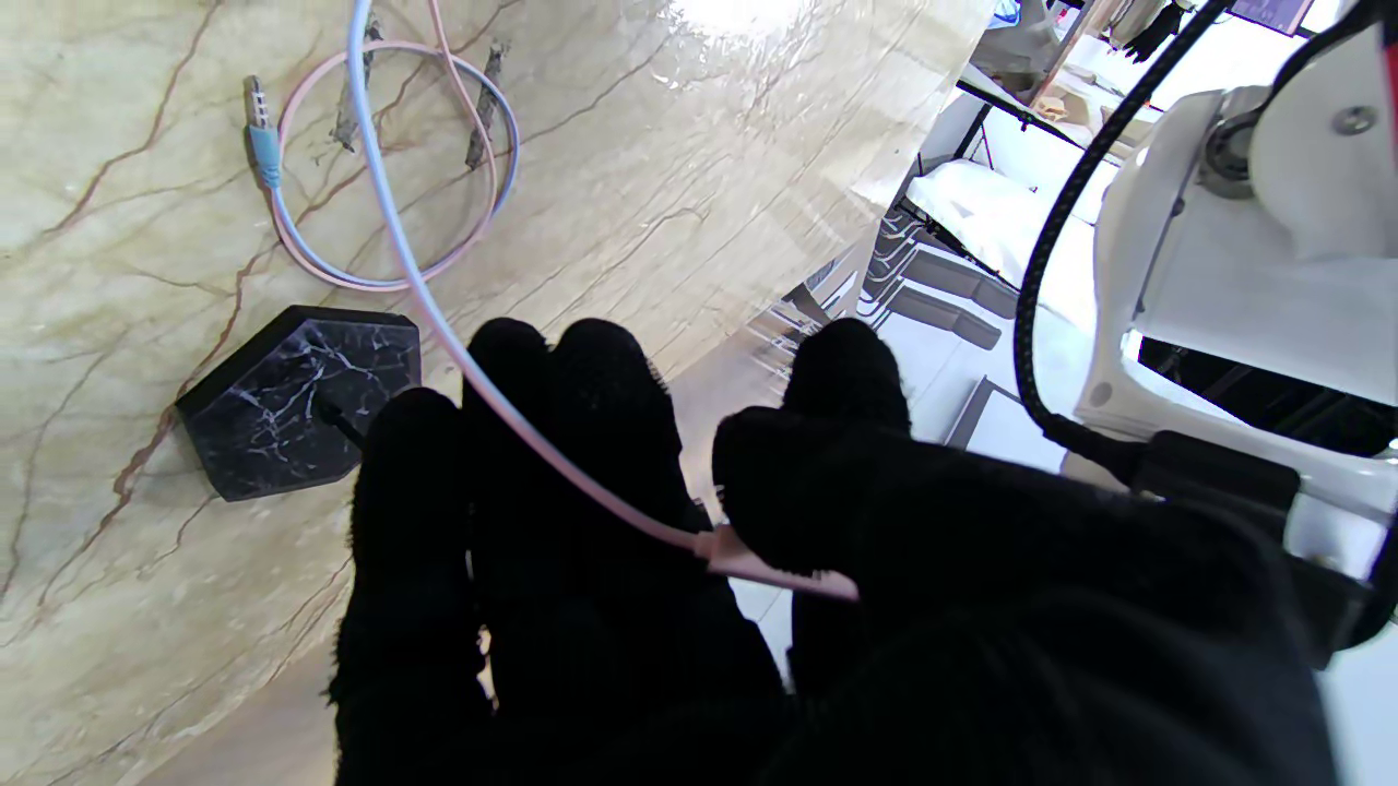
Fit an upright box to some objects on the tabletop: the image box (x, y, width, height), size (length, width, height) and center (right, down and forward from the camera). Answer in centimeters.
- black marble pentagonal stand: [176, 306, 244, 195]; [9.2, 6.9, 1.7]; [-16.1, 0.1, 23.9] cm

